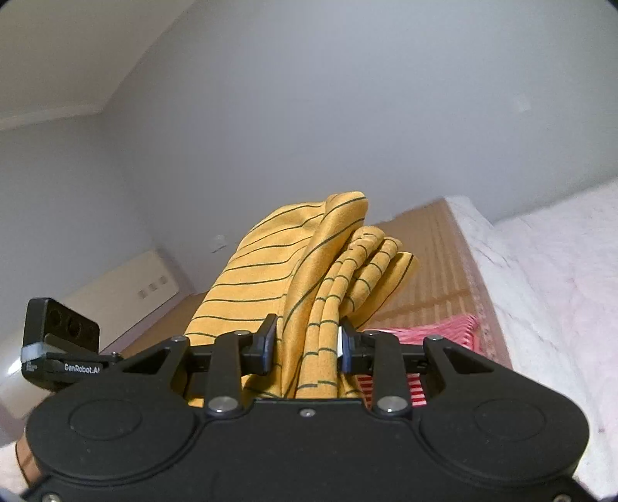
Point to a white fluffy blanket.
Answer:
[548, 289]

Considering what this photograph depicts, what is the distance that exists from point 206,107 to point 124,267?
128.6 centimetres

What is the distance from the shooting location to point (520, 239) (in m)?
0.987

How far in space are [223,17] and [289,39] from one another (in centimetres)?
50.5

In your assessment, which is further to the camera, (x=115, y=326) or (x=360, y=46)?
(x=115, y=326)

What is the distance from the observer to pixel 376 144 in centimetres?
131.8

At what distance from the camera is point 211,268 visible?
2.026m

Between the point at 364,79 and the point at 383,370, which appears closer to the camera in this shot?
the point at 383,370

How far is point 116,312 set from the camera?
1.607m

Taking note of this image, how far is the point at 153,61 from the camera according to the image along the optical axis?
151.5cm

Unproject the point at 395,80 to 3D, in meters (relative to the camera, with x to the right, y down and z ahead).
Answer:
(0.425, -0.830, 1.153)

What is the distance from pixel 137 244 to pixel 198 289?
2.056ft

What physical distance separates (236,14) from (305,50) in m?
0.536

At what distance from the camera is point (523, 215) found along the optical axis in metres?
1.130

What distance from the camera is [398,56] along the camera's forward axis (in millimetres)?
1097

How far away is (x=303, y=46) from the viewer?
1.212 meters

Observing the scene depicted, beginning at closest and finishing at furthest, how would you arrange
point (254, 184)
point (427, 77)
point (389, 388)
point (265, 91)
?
point (389, 388) < point (427, 77) < point (265, 91) < point (254, 184)

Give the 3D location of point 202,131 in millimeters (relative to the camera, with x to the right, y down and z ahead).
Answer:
(-657, -767, 1611)
